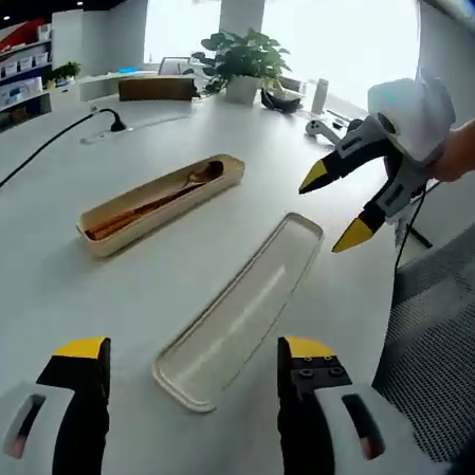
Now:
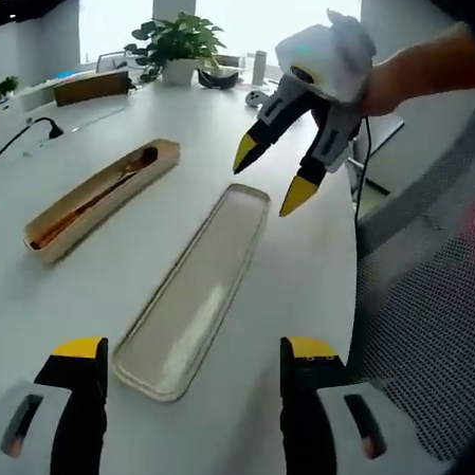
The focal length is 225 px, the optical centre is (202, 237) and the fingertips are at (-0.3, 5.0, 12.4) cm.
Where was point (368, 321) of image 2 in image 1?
[391, 365]
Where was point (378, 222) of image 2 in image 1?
[415, 273]
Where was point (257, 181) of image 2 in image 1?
[314, 213]
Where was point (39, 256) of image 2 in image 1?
[91, 248]
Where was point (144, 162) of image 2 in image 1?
[209, 175]
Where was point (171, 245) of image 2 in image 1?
[227, 264]
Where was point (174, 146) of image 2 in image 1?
[239, 164]
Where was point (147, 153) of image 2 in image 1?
[213, 167]
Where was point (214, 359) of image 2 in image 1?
[251, 377]
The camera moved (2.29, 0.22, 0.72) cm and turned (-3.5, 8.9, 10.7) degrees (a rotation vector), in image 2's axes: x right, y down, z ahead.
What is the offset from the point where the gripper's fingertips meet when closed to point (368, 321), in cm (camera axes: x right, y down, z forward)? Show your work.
Same point in image 1: (391, 365)
Lens distortion: too large to triangulate
Depth by eye ~ 16.9 cm
Right of the camera ~ 16.8 cm
Down from the camera ~ 8.5 cm
From the fingertips = (right, down, depth) - fingertips = (16.8, 8.5, 16.9) - (-0.3, 5.0, 12.4) = (17.1, 3.5, 4.5) cm
If I closed now, would that point be between the fingertips? no
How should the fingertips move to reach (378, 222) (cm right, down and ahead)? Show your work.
Same point in image 1: (415, 273)
Lens distortion: too large to triangulate
Depth by eye ~ 22.6 cm
Right of the camera ~ 22.9 cm
Down from the camera ~ -1.9 cm
From the fingertips = (right, down, depth) - fingertips = (22.9, -1.9, 22.6) - (-0.3, 5.0, 12.4) = (23.2, -6.9, 10.2) cm
If I closed now, would that point be between the fingertips? no
